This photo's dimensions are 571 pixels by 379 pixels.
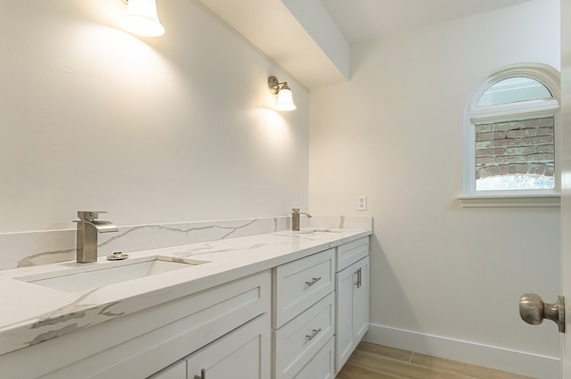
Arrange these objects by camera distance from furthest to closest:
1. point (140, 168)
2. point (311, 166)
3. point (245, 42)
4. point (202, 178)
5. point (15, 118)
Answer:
1. point (311, 166)
2. point (245, 42)
3. point (202, 178)
4. point (140, 168)
5. point (15, 118)

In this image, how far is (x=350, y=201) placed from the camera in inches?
94.5

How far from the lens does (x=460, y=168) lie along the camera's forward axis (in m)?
2.03

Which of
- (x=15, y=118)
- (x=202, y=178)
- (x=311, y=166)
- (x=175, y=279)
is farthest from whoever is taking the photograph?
(x=311, y=166)

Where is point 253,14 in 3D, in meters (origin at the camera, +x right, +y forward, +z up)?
(-0.16, 1.60, 0.92)

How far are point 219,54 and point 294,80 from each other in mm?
872

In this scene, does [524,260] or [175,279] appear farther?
[524,260]

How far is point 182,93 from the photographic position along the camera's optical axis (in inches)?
55.1

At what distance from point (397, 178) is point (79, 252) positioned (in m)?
1.99

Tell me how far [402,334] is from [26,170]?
2.33 meters

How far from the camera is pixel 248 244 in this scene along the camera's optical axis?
4.61 feet

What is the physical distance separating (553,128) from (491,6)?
2.93 ft

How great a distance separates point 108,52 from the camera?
111cm

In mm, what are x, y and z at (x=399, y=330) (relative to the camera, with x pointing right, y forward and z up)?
(839, 2145, -1042)

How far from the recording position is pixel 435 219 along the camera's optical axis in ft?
6.87

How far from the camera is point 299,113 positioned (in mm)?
2449

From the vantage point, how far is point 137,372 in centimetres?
60

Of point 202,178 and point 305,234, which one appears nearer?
point 202,178

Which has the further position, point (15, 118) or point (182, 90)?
point (182, 90)

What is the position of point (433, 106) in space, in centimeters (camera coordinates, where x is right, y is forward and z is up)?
(107, 214, 60)

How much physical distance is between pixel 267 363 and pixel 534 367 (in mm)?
1839

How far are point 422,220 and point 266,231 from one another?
44.6 inches

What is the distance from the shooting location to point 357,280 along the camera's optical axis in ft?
6.42
